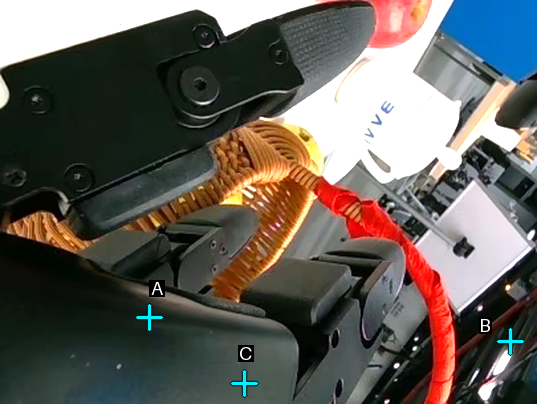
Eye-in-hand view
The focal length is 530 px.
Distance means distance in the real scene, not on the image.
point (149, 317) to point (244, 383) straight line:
2.4 cm
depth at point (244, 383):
8.5 cm
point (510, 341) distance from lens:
495.4 cm
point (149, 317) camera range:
6.9 cm
